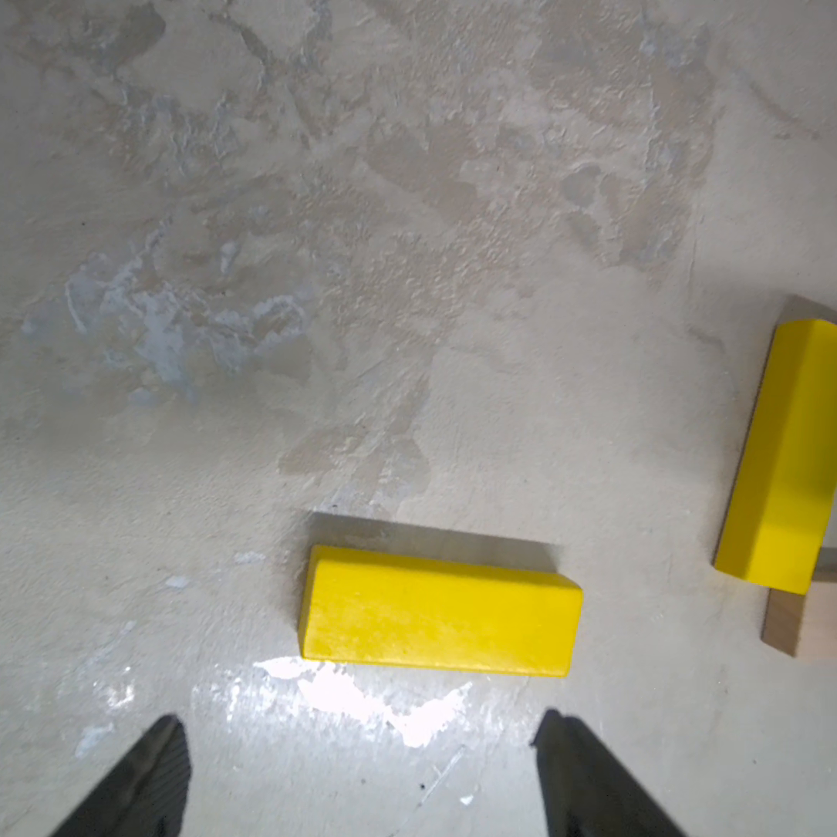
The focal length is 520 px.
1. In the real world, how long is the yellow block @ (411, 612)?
around 0.090 m
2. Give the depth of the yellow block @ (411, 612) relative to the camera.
around 0.162 m
